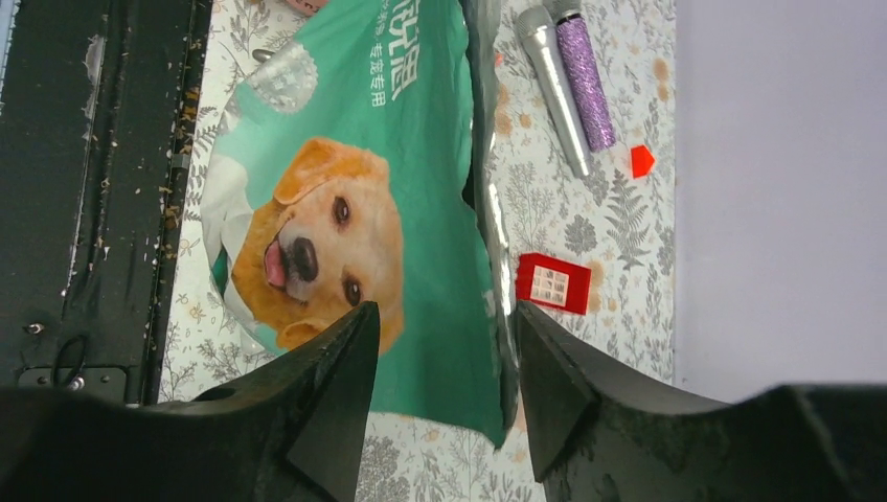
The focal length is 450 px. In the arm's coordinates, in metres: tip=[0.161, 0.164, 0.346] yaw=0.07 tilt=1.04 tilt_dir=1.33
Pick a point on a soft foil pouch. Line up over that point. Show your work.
Soft foil pouch: at (340, 222)
Spot straight below the gripper: (293, 303)
Gap right in the picture ≈ -0.017 m, ignoring height (the point only appears right of the landing spot because of the viewpoint)
Gap up in the picture ≈ 0.040 m
Picture right, in the arm's axes = (cos(yaw), sin(yaw)) = (cos(0.07), sin(0.07)) = (0.998, 0.070)
Picture up, in the arm's axes = (-sin(yaw), cos(yaw)) = (-0.070, 0.998)
Move = gap right * picture right + gap up * picture up = -0.017 * (0.998, 0.070) + 0.040 * (-0.070, 0.998) = (-0.020, 0.039) m
Target = tip + move = (0.161, 0.164) + (-0.020, 0.039) = (0.141, 0.203) m
Distance to move = sqrt((-0.020)^2 + 0.039^2) = 0.044 m
Already lined up (within 0.02 m)? 0.044 >= 0.02, so no
